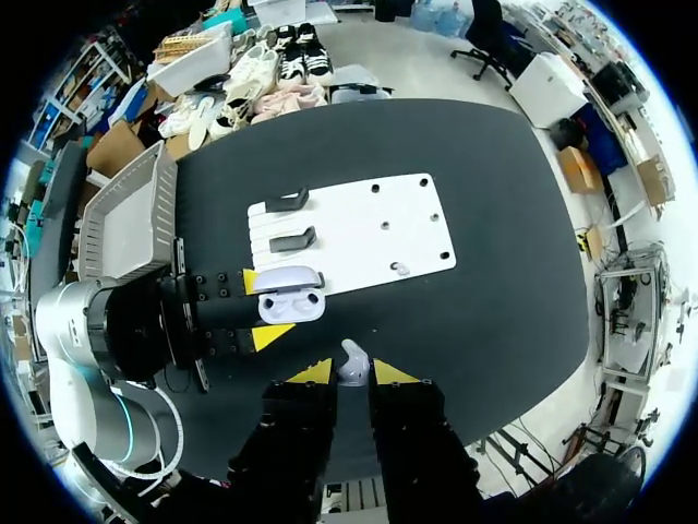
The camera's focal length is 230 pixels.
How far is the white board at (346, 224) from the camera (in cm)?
34.7
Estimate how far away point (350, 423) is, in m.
0.31
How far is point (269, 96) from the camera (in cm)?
54.8
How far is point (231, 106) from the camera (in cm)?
50.7
